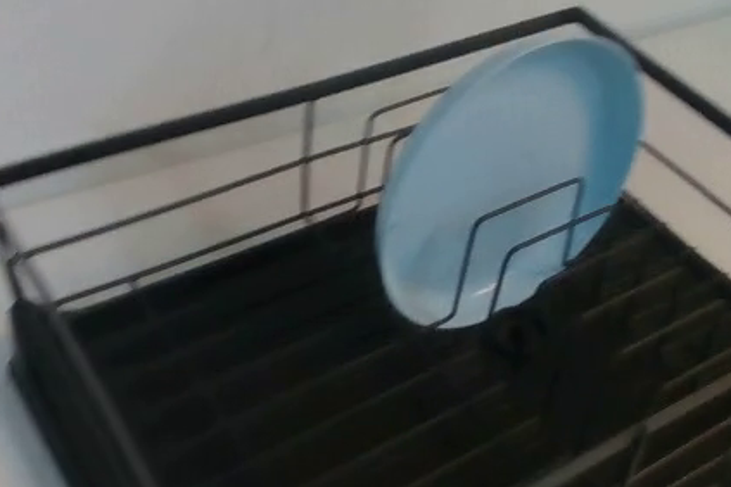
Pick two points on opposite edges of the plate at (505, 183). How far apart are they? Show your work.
Real size ≈ 17.8 cm
Edge pixels: (387, 297), (629, 55)
Size in the image = sqrt((629 - 387)^2 + (297 - 55)^2) = 342 px
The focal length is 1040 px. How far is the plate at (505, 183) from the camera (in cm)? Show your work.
Depth = focal length * real size / size in the image = 1040 * 17.8 / 342 = 54.1 cm
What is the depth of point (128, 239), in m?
0.679
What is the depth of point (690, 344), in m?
0.615
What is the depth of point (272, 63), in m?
0.711
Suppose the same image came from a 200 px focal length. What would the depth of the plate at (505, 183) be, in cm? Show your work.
Depth = focal length * real size / size in the image = 200 * 17.8 / 342 = 10.4 cm
